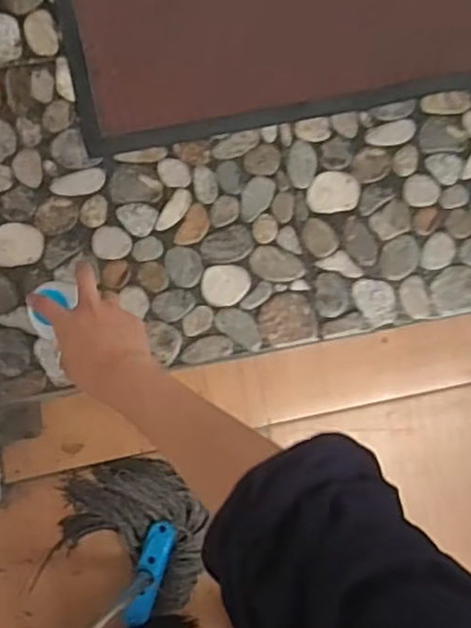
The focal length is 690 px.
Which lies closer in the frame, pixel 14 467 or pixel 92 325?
pixel 92 325

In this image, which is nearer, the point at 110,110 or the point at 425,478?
the point at 110,110

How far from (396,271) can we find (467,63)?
330mm

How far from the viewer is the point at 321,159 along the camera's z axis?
34.74 inches

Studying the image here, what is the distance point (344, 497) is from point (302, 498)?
0.074 ft

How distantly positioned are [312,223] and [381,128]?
0.502 feet

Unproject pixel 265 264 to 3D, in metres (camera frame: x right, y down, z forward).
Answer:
(0.036, -0.061, 0.860)

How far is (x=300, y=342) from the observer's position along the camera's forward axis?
867 mm

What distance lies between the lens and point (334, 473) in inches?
13.28

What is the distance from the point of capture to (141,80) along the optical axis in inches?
34.13

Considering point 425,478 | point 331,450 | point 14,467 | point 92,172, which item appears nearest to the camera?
point 331,450

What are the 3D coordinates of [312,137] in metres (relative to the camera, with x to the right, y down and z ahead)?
(0.096, -0.221, 0.885)

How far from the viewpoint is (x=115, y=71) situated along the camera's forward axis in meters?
0.859

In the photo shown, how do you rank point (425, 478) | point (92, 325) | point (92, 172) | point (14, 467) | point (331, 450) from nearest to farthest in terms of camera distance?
point (331, 450) < point (92, 325) < point (92, 172) < point (14, 467) < point (425, 478)

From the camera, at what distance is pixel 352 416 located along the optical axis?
104.5 cm

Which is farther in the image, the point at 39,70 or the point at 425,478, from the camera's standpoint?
the point at 425,478

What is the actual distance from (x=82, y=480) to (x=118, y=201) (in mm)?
418

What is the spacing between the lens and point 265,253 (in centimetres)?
86.0

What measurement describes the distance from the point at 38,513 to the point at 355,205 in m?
0.627

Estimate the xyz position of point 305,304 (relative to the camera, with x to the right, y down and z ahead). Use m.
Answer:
(0.088, -0.010, 0.866)

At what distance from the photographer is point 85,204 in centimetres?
84.3

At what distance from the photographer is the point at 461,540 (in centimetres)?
109.6

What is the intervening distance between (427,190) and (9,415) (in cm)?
65.0
